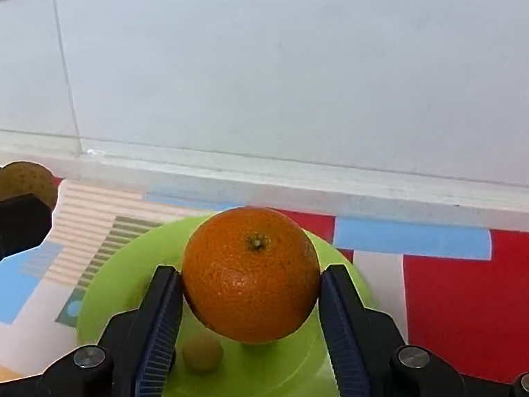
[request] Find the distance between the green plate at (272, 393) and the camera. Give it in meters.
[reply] 0.249 m
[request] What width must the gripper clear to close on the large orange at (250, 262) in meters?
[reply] 0.038 m
